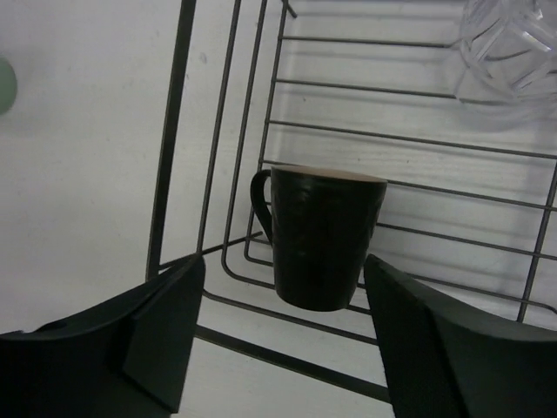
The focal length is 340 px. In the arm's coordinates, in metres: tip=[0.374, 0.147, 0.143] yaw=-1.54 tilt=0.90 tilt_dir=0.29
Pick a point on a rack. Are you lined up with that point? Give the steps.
Rack: at (542, 209)
Where the gripper would land, going straight down: (303, 246)
Gap right in the image ~ 0.142 m
Gap up in the image ~ 0.021 m
Image right, in the arm's axes = (cos(yaw), sin(yaw)) = (cos(-1.54), sin(-1.54)) = (0.031, -1.000)
Image up, in the arm's axes = (-sin(yaw), cos(yaw)) = (1.000, 0.031)
Move = gap right * image right + gap up * image up = 0.142 * (0.031, -1.000) + 0.021 * (1.000, 0.031) = (0.025, -0.141) m
Target = tip + move = (0.374, 0.147) + (0.025, -0.141) = (0.399, 0.006) m
Length of the move = sqrt(0.025**2 + (-0.141)**2) = 0.143 m
Lined up (within 0.02 m)? 0.143 >= 0.02, so no
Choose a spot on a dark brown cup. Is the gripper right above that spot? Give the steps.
Dark brown cup: at (319, 226)
Where the gripper would land, going straight down: (303, 246)
Gap right in the image ~ 0.009 m
Gap up in the image ~ 0.012 m
Image right, in the arm's axes = (cos(yaw), sin(yaw)) = (cos(-1.54), sin(-1.54)) = (0.031, -1.000)
Image up, in the arm's axes = (-sin(yaw), cos(yaw)) = (1.000, 0.031)
Move = gap right * image right + gap up * image up = 0.009 * (0.031, -1.000) + 0.012 * (1.000, 0.031) = (0.012, -0.009) m
Target = tip + move = (0.374, 0.147) + (0.012, -0.009) = (0.386, 0.138) m
Length of the move = sqrt(0.012**2 + (-0.009)**2) = 0.015 m
Lined up (within 0.02 m)? 0.015 < 0.02, so yes
